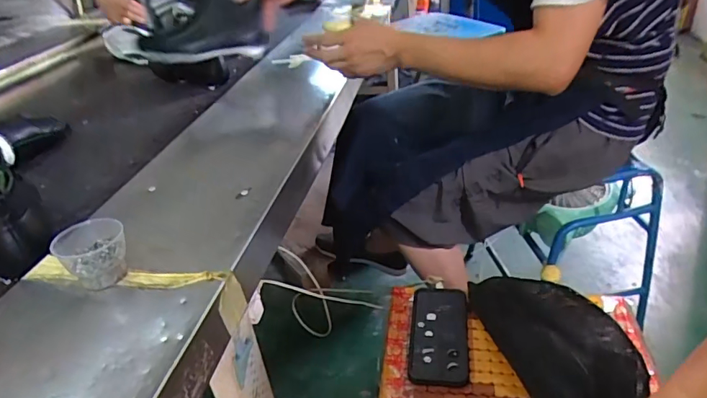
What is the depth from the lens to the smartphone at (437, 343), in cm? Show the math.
Edges: (441, 288), (437, 386)
Actual size across the view ≈ 14.2 cm
Apparent size = sqrt((441 - 437)^2 + (386 - 288)^2) = 98 px
Focal length ≈ 480 px
Distance from the camera = focal length * actual size / apparent size = 480 * 14.2 / 98 = 69.6 cm
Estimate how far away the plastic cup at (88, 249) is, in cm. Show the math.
Edges: (49, 248), (126, 248)
Actual size across the view ≈ 7.8 cm
Apparent size = 126 - 49 = 77 px
Distance from the camera = focal length * actual size / apparent size = 480 * 7.8 / 77 = 48.6 cm
